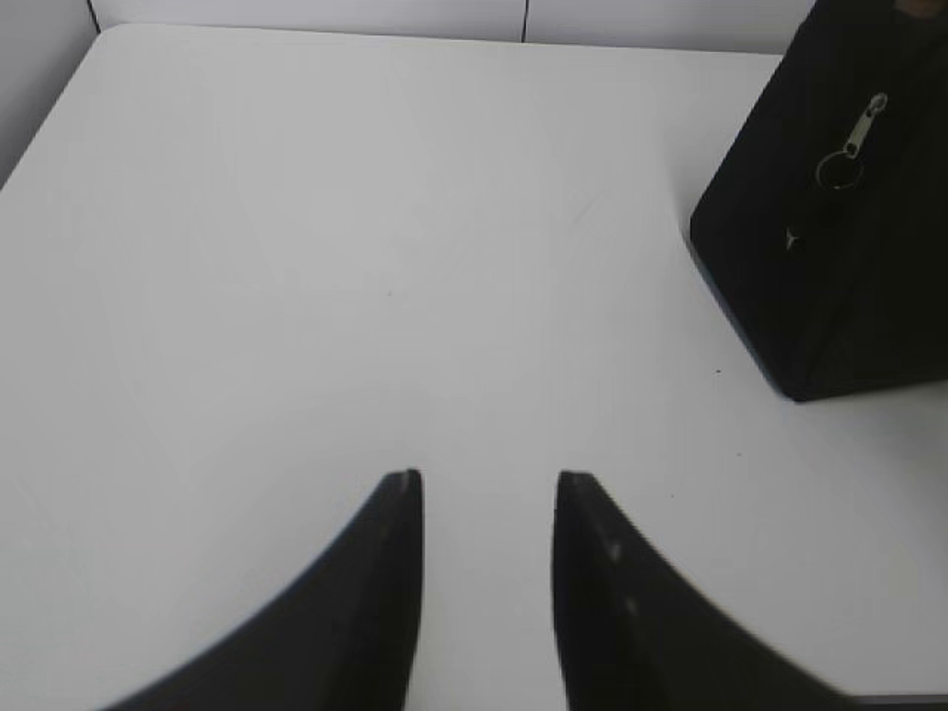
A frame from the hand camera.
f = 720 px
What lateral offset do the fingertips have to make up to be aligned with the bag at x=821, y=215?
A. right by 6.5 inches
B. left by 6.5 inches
A
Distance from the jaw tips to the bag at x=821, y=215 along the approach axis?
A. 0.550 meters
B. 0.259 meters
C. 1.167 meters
B
